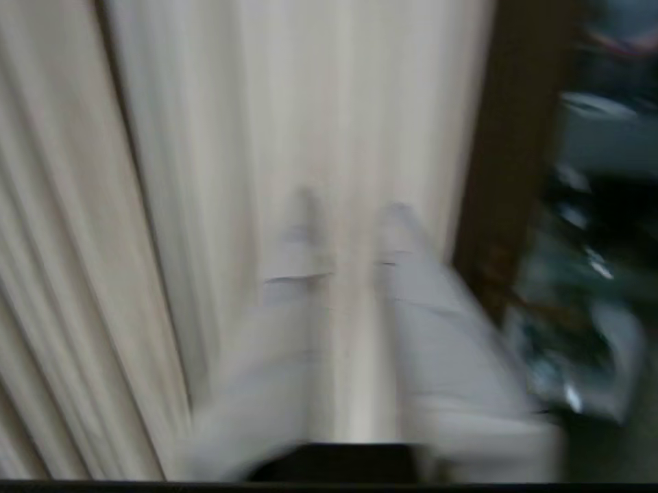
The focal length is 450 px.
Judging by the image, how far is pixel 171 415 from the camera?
0.721 m

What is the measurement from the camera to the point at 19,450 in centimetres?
83.8

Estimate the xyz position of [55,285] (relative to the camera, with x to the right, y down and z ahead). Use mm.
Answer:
(-363, 51, 566)

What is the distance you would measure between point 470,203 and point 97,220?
0.472 metres

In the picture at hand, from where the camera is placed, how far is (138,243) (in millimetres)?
526

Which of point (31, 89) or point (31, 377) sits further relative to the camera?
point (31, 377)

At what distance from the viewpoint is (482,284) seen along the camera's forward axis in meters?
0.656

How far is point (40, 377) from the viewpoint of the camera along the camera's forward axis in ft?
2.332

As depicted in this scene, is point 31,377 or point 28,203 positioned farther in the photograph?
point 31,377

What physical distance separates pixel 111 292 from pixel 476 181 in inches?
19.47

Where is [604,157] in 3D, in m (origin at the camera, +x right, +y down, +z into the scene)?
(0.334, -0.109, 0.553)

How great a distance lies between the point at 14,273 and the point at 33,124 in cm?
23.1

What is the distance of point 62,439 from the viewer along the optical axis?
788mm

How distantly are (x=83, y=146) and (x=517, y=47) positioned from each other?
1.614ft

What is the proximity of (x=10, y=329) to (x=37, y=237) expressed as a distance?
0.227 metres

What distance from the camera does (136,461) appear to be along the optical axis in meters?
0.744

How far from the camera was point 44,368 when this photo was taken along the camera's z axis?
27.20 inches

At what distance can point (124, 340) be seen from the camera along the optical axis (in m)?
0.605

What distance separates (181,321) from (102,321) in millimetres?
110

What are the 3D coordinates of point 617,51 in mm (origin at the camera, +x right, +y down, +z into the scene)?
(312, -211, 493)
